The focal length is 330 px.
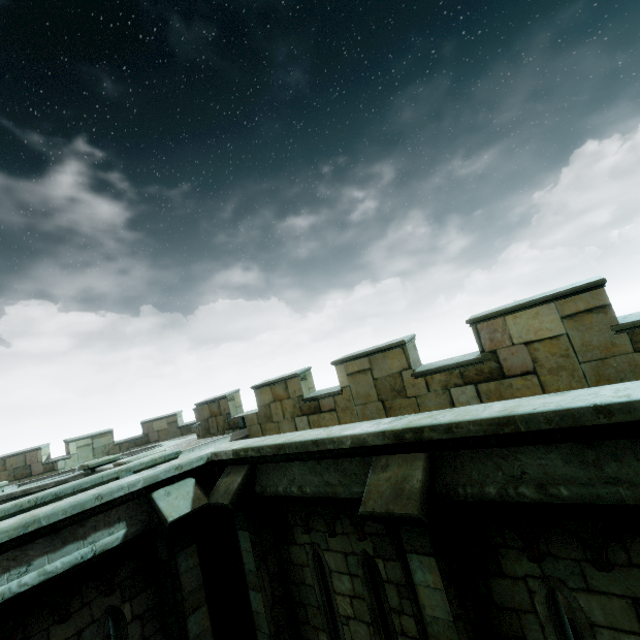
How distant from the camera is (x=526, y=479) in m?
3.08

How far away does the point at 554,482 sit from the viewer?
2.94 meters

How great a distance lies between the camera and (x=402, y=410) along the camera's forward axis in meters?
7.93

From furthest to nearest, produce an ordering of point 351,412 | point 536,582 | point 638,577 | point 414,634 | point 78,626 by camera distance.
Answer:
point 351,412, point 78,626, point 414,634, point 536,582, point 638,577

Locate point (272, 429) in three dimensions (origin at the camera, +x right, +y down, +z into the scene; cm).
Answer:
(-159, 369, 1095)

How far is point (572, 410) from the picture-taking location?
273cm

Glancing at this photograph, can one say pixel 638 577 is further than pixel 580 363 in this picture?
No

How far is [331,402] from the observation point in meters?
9.30

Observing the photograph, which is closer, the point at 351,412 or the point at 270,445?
the point at 270,445

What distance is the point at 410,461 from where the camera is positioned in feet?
11.9

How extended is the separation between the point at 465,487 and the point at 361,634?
3.04m

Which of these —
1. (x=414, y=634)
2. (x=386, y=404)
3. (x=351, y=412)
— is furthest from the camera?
(x=351, y=412)

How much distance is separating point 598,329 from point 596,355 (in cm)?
44

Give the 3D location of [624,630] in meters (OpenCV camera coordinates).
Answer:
(2.65, 2.72, 2.82)

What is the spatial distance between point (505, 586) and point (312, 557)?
9.36 ft

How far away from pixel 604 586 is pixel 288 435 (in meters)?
4.21

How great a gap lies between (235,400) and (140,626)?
787 cm

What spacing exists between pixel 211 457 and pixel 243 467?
3.12 feet

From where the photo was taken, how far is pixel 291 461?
495 cm

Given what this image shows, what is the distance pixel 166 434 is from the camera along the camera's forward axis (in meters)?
20.0

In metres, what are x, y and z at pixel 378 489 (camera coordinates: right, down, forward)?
(0.65, 1.89, 3.62)

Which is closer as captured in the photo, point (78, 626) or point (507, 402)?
point (507, 402)

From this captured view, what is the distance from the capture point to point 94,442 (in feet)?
60.8
